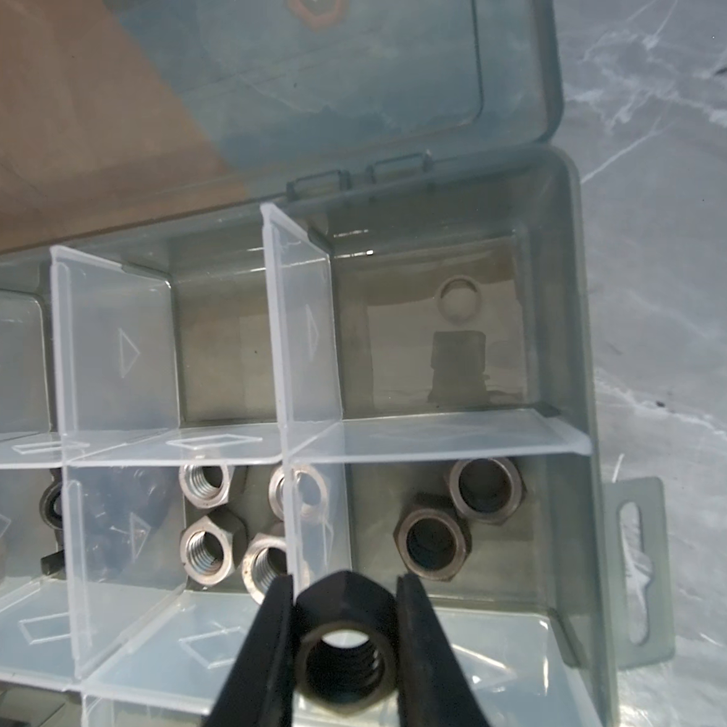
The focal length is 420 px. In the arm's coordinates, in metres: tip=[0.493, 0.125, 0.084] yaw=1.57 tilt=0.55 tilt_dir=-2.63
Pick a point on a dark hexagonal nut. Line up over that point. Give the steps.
Dark hexagonal nut: at (431, 534)
Going straight down, the gripper lands at: (341, 597)
Offset right in the image: about 0.016 m
Offset up in the image: about -0.006 m, ignoring height (the point only appears above the landing spot because of the viewpoint)
Image right, in the arm's axes = (cos(yaw), sin(yaw)) = (cos(1.57), sin(1.57)) = (0.001, 1.000)
Image up, in the arm's axes = (-sin(yaw), cos(yaw)) = (-1.000, 0.001)
Move = offset right * image right + offset up * image up = 0.016 * (0.001, 1.000) + (-0.006) * (-1.000, 0.001) = (0.006, 0.016) m
Target = tip + move = (0.493, 0.125) + (0.006, 0.016) = (0.499, 0.141) m
Length of the move = sqrt(0.006^2 + 0.016^2) = 0.017 m
Lined up to begin with (within 0.02 m)? 0.017 < 0.02, so yes
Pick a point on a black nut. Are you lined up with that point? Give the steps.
Black nut: at (344, 675)
Going straight down, the gripper lands at: (341, 597)
Offset right in the image: about 0.003 m
Offset up in the image: about -0.010 m
Image right, in the arm's axes = (cos(yaw), sin(yaw)) = (cos(1.57), sin(1.57)) = (0.001, 1.000)
Image up, in the arm's axes = (-sin(yaw), cos(yaw)) = (-1.000, 0.001)
Move = offset right * image right + offset up * image up = 0.003 * (0.001, 1.000) + (-0.010) * (-1.000, 0.001) = (0.010, 0.003) m
Target = tip + move = (0.493, 0.125) + (0.010, 0.003) = (0.503, 0.128) m
Length of the move = sqrt(0.010^2 + 0.003^2) = 0.010 m
Lined up (within 0.02 m)? 0.010 < 0.02, so yes
